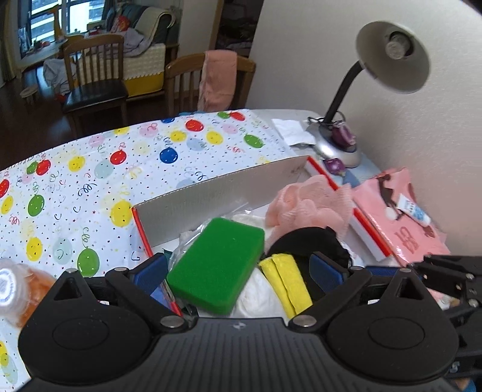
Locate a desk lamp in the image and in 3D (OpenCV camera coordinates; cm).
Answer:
(392,58), at (27.3, -25.6, 27.2)

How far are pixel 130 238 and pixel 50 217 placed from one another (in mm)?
171

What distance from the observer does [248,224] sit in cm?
32.9

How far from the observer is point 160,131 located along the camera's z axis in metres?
0.48

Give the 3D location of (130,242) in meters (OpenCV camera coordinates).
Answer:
(-0.164, 0.063, 0.312)

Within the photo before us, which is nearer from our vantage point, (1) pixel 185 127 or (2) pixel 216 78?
(1) pixel 185 127

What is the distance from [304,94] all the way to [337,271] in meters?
0.85

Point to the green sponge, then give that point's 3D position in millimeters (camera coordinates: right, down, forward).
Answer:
(217, 265), at (-22, 64, 218)

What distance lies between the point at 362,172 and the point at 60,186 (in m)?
0.72

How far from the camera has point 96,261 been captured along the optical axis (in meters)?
0.28

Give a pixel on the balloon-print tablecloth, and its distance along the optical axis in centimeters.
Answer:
(105, 169), 38.5 centimeters

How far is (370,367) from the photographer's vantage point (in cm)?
3.4

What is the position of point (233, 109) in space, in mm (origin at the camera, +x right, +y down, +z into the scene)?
(-30, -476, 1114)

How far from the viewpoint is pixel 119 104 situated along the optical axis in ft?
3.82

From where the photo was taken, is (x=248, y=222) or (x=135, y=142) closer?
(x=248, y=222)

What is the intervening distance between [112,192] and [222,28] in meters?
3.46

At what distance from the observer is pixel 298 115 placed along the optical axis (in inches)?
26.20

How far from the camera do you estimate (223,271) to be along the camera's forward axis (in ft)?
0.70

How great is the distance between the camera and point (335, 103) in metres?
0.53

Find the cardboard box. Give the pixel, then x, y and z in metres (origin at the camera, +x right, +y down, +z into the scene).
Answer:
[211, 190], at (-0.036, -0.014, 0.291)

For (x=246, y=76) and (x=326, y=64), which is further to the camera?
(x=246, y=76)
